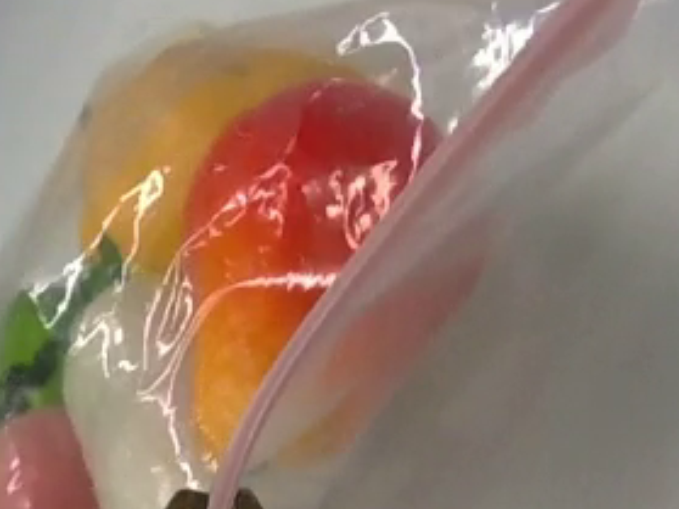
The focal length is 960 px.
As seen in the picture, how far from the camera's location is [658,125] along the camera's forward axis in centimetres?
33.7

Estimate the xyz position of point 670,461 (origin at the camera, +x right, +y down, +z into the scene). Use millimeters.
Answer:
(102, 64, 300)

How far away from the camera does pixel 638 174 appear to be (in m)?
0.33

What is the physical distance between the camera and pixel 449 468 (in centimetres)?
32.8

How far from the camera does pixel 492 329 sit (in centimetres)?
33.8

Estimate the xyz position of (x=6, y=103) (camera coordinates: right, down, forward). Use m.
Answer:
(-0.170, -0.077, 0.484)

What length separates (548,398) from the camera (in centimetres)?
32.2

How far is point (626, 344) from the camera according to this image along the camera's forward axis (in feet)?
1.04

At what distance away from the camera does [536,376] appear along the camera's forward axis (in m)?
0.33

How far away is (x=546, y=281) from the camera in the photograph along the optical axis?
1.100ft

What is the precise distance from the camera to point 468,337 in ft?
1.12
